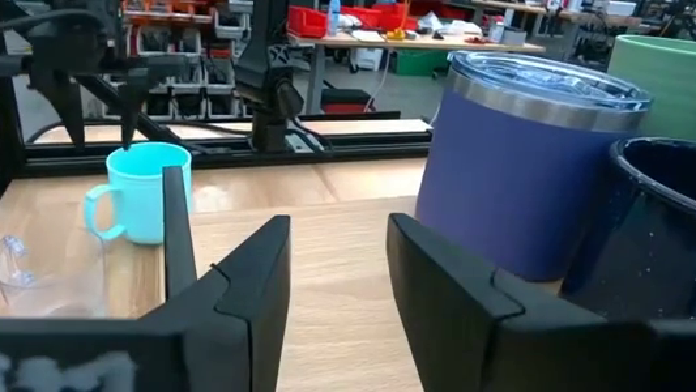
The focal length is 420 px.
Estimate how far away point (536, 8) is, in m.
3.336
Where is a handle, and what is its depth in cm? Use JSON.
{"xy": [107, 234], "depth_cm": 44.1}
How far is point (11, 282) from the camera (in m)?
0.295
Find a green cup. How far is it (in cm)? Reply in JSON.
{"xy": [665, 64], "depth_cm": 23.9}
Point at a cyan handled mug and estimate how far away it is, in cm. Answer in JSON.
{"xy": [136, 163], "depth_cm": 47.1}
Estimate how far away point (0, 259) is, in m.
0.301
